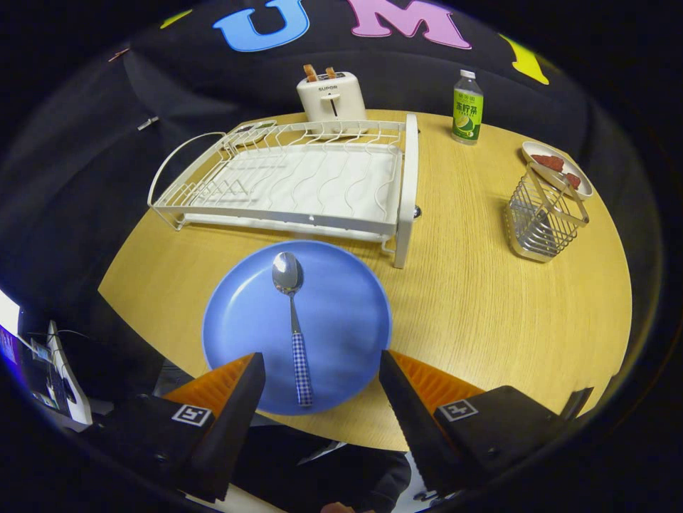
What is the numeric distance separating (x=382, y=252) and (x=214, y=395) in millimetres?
235

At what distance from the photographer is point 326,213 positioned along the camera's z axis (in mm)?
299

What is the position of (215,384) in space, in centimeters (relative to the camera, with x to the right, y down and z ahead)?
(-6.3, 7.4, 8.8)

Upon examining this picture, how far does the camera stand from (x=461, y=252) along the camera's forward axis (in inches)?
10.03

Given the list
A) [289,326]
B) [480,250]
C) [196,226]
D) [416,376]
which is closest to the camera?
[416,376]

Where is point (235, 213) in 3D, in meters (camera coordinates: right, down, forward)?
(-0.123, -0.059, 0.250)

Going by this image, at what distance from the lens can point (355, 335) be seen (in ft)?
0.669

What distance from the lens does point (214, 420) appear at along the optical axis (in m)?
0.057

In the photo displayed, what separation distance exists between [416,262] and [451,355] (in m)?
0.123

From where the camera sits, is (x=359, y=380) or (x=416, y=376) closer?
(x=416, y=376)

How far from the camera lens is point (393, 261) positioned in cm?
25.1

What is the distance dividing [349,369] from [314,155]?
1.263 ft

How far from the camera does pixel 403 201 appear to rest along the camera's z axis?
7.09 inches

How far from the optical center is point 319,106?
356mm

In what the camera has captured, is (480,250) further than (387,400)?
Yes

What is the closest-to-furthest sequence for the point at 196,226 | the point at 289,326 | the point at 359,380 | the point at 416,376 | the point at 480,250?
the point at 416,376
the point at 359,380
the point at 289,326
the point at 480,250
the point at 196,226

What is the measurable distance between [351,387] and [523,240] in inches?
10.47

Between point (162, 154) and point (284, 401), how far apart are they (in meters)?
0.998

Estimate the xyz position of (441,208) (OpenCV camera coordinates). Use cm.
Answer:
(14.1, -7.8, 30.1)

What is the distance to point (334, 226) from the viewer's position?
0.222 meters

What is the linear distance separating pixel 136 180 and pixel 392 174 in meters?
0.894

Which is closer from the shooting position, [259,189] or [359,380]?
[359,380]

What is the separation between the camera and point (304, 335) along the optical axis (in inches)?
8.37
